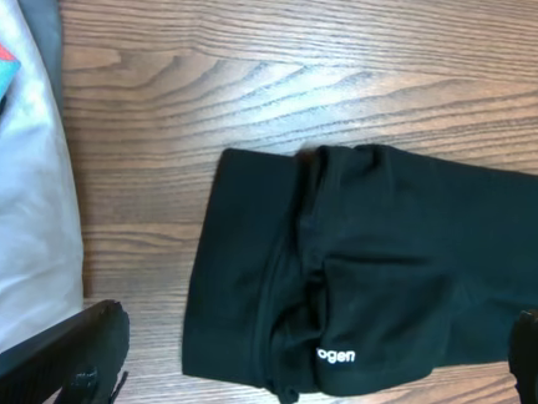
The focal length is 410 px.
### Is your hand currently to the right of the fabric at pixel (x=382, y=250)?
nope

### To bring the white garment at pixel (x=3, y=272) to the fabric at pixel (x=382, y=250), should the robot move it toward the left or the right side of the image?
right

### Depth from the camera, the white garment at pixel (x=3, y=272) as reference: is the fabric at pixel (x=382, y=250) farther or closer?
farther

